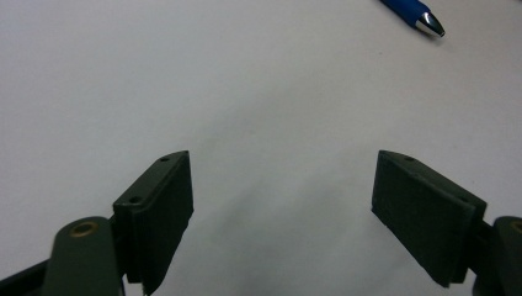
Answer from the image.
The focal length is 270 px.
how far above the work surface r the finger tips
1.8 cm.
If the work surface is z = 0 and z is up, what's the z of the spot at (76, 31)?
0.0 cm.
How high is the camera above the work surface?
12.3 cm.
